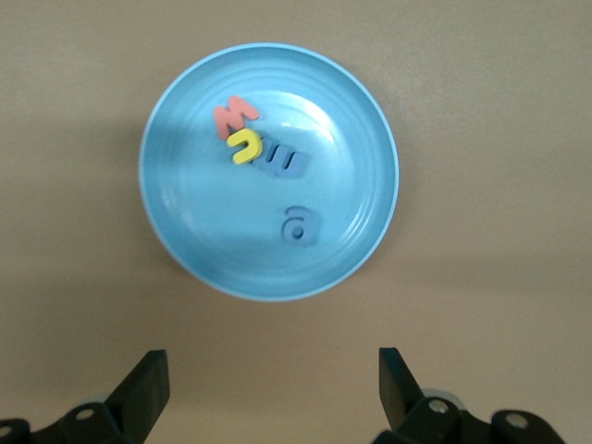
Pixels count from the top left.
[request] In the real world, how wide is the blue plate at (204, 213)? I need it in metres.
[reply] ~0.20 metres
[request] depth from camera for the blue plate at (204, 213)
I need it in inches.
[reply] ~12 inches
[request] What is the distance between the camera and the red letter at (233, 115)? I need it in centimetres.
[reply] ~28 centimetres
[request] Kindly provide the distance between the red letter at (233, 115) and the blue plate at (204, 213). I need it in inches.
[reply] ~3 inches
